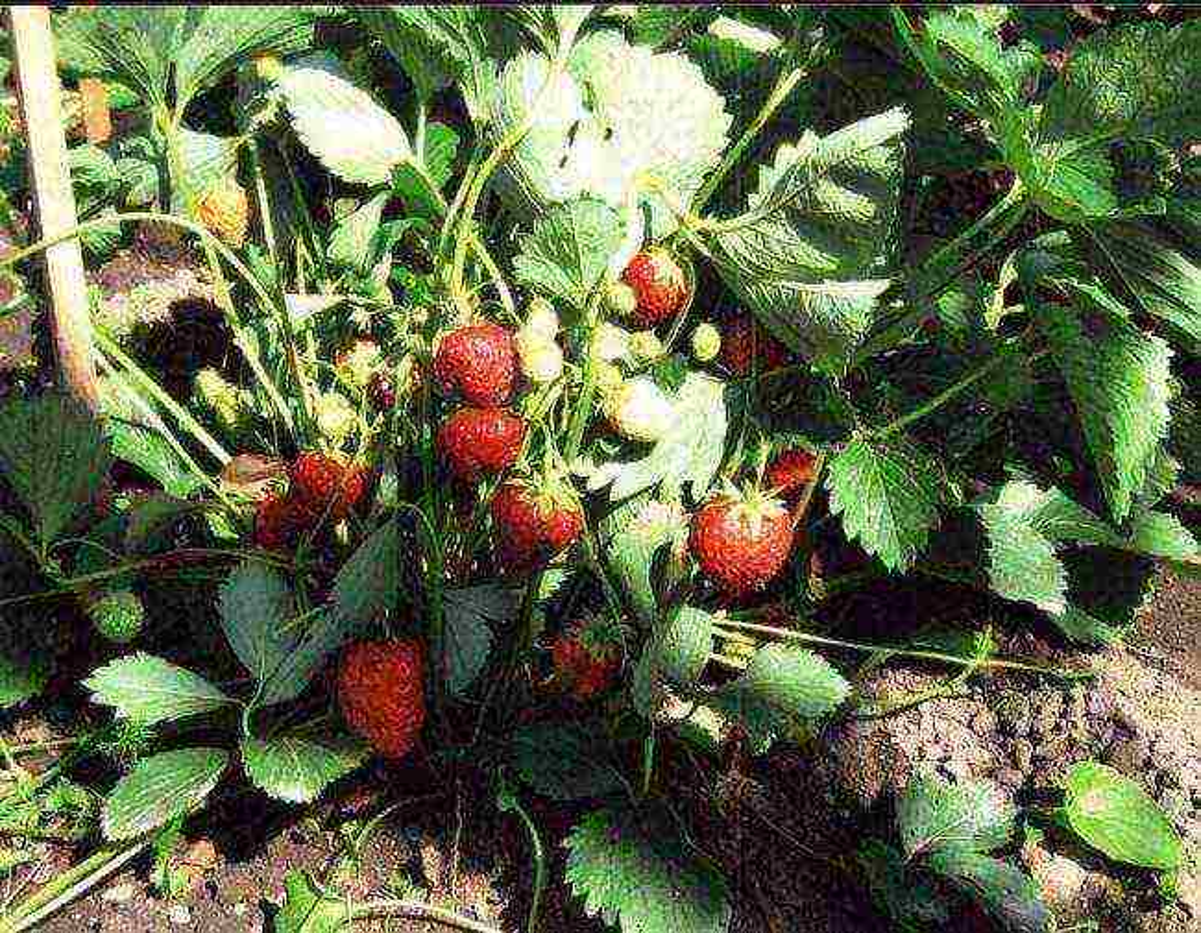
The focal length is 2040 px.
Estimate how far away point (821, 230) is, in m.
0.60
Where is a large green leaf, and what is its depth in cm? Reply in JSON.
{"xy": [819, 237], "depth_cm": 60.0}
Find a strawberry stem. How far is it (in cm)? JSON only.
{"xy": [909, 653], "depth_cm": 68.2}
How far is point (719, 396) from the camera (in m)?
0.66
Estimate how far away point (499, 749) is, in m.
0.66
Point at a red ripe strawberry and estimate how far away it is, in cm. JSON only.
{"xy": [383, 693], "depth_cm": 62.2}
